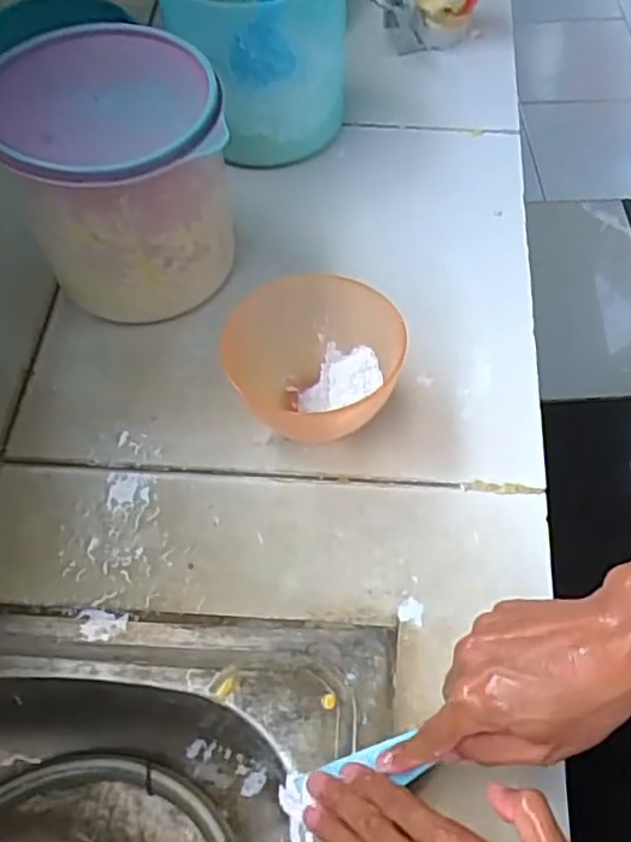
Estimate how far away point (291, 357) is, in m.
0.491
